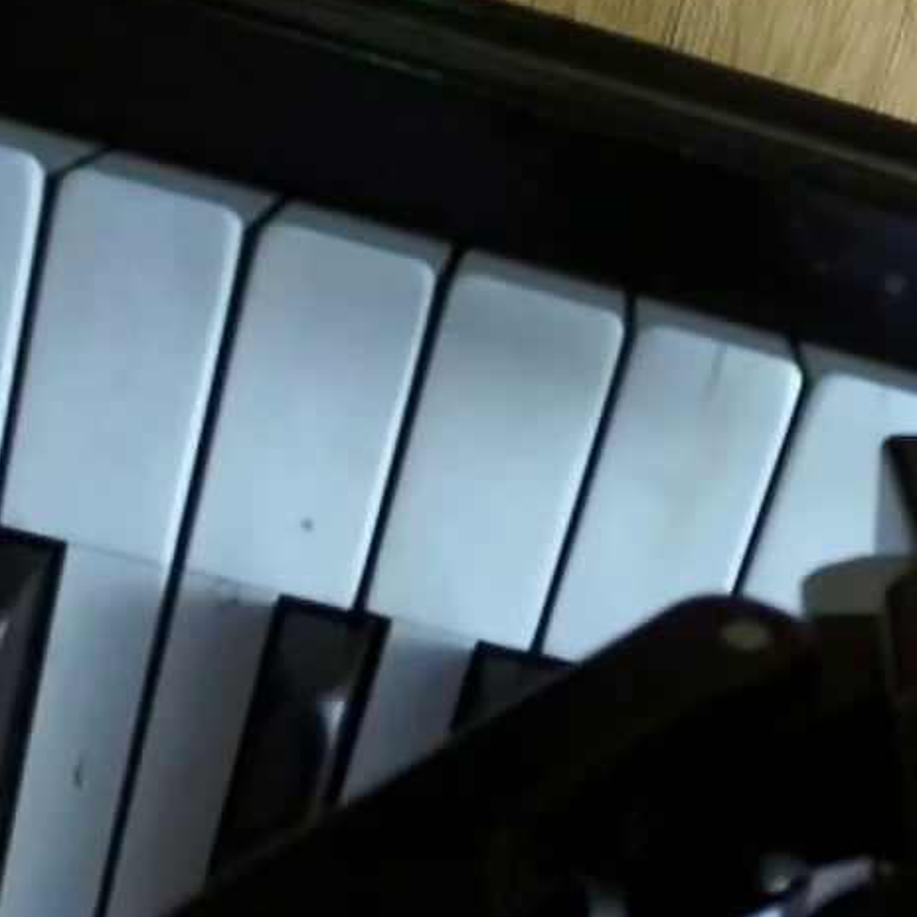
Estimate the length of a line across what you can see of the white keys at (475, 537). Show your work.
Physical size ≈ 2.2 cm
Opposite edges: (390, 515), (556, 559)
Apparent size = sqrt((556 - 390)^2 + (559 - 515)^2) = 172 px
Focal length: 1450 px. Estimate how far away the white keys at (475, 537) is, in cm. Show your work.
Distance = focal length * physical size / apparent size = 1450 * 2.2 / 172 = 18.5 cm
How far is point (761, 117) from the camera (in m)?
0.207
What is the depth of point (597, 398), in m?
0.184
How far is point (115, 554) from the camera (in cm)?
18.6
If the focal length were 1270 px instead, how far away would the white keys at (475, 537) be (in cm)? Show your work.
Distance = focal length * physical size / apparent size = 1270 * 2.2 / 172 = 16.2 cm
